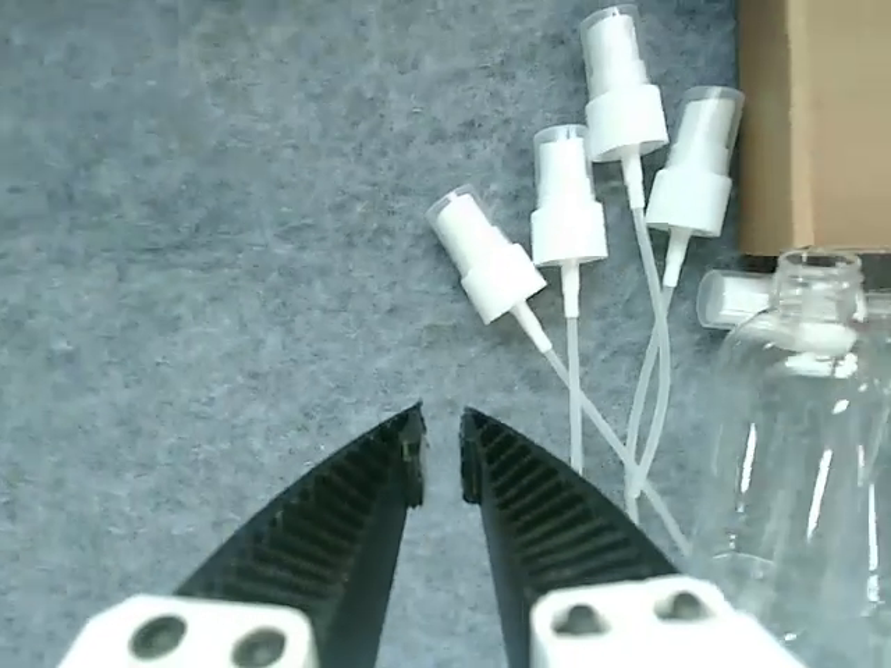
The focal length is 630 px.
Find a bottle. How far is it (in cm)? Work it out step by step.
Location: (781, 536)
Edges: (711, 452), (866, 461)
Apparent size = √((866 − 711)² + (461 − 452)²) = 155 px
True size ≈ 5.0 cm
Depth = focal length × true size / apparent size = 630 × 5.0 / 155 = 20.3 cm
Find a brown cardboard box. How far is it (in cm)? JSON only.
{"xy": [809, 153], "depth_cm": 16.3}
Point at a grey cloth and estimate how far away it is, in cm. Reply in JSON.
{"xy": [230, 291], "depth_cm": 22.4}
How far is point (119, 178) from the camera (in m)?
0.224
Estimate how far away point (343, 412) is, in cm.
22.4
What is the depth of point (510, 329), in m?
0.215
